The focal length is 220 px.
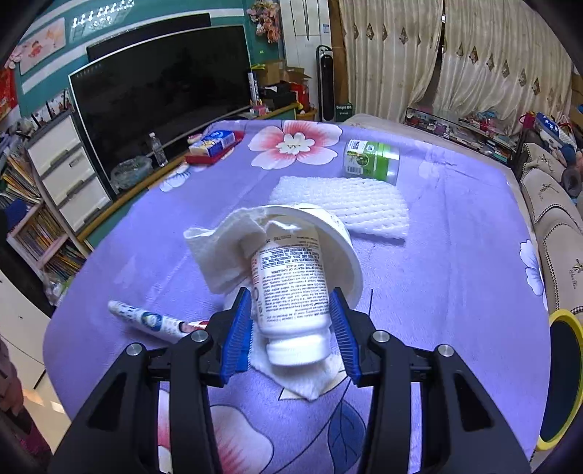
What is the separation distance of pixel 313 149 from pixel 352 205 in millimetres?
177

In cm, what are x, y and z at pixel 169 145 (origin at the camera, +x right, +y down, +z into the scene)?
(-87.7, -67.8, 136.5)

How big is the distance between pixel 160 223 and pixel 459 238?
1.199 feet

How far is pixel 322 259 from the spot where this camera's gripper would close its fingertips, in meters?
0.031

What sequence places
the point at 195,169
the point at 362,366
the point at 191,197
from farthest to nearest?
the point at 195,169 → the point at 191,197 → the point at 362,366

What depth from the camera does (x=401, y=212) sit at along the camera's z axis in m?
0.209

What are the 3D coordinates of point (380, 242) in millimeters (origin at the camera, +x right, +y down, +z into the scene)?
(89, 3, 208)

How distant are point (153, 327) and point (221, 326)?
0.093 m

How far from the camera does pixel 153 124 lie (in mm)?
1207

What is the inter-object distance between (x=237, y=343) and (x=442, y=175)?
13.35 inches

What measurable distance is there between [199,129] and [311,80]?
131.4 centimetres

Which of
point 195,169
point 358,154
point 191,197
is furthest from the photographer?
point 195,169

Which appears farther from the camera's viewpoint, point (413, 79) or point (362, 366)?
point (413, 79)

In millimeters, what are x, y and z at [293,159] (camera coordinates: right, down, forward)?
(5, -122, 332)

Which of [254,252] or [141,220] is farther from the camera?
[141,220]

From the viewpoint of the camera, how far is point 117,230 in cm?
26.5

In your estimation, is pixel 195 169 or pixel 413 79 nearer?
pixel 195 169

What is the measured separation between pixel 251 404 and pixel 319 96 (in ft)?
8.292

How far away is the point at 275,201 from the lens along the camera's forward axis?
0.762 ft

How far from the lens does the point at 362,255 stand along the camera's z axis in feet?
0.657

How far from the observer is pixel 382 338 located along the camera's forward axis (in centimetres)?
7.2

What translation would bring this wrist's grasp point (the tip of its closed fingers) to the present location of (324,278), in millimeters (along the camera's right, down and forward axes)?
(20, -13, 3)

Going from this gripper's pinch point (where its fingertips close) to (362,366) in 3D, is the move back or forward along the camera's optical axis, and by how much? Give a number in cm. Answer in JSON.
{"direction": "back", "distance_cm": 6.5}

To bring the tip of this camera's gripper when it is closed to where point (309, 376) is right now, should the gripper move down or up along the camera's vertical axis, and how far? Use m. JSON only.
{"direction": "down", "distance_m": 0.056}

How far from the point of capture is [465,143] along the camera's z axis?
1.520m

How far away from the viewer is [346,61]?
6.540ft

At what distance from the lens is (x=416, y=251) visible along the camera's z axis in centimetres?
19.5
